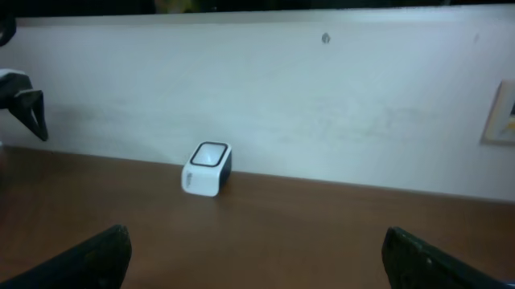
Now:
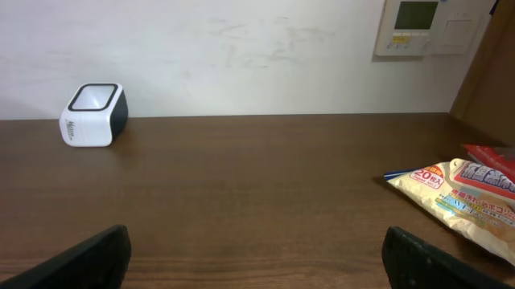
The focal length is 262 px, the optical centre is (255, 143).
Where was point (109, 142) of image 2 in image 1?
[216, 194]
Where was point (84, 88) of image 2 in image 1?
[202, 145]
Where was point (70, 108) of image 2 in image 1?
[191, 162]
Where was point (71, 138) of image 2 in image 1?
[187, 186]
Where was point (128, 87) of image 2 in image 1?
[234, 146]
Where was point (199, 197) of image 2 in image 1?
[291, 265]
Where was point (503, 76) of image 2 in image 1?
out of view
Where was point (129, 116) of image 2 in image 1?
[232, 169]
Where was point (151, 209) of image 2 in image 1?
[249, 268]
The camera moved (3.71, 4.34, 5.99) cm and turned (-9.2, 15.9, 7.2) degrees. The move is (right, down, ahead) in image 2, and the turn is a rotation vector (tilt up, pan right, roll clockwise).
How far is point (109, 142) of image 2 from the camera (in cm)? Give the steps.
Same point in image 1: (216, 194)
Lens distortion: small
Without the rotation = (216, 194) rotated by (9.2, -15.9, -7.2) degrees = (143, 163)
Shift in x = 143 - 109 = 34 px
Pixels from centre = 143 - 255 = -112 px
Depth = (focal length * move right - pixels from centre * move ahead) / shift = (262 * 3.71 - (-112) * 5.99) / 34 = (972.02 - (-670.88)) / 34 = 1642.9 / 34 = 48.3 cm
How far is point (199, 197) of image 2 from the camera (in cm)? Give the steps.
Same point in image 1: (291, 265)
Lens distortion: small
Without the rotation = (291, 265) rotated by (9.2, -15.9, -7.2) degrees = (229, 216)
Shift in x = 229 - 199 = 30 px
Pixels from centre = 229 - 255 = -26 px
Depth = (focal length * move right - pixels from centre * move ahead) / shift = (262 * 3.71 - (-26) * 5.99) / 30 = (972.02 - (-155.74)) / 30 = 1127.76 / 30 = 37.6 cm
